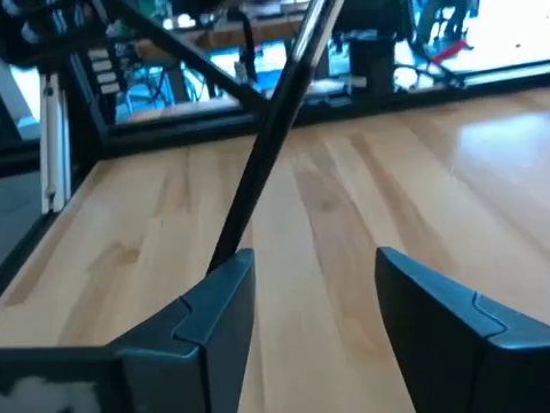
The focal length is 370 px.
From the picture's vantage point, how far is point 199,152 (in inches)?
17.33

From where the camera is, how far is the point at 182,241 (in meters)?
0.296

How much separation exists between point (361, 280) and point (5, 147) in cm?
48.7

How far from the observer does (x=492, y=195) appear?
0.947 feet

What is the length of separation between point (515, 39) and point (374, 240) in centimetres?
411.4

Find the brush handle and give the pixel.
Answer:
(265, 137)

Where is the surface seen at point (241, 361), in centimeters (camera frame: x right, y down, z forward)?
(-0.8, 3.6, 8.8)

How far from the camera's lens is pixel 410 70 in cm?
48.3

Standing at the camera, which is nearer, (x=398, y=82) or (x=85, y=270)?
(x=85, y=270)

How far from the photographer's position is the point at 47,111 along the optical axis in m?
0.390

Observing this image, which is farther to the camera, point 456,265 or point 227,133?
point 227,133

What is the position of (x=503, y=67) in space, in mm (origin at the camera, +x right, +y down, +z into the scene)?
(311, -189, 491)

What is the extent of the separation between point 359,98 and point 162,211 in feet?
0.910

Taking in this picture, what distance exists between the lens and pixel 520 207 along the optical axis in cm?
27.1

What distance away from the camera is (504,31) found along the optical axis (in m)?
3.595

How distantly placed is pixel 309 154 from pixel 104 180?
0.225m

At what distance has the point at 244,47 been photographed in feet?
4.425

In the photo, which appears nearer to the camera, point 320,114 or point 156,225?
point 156,225
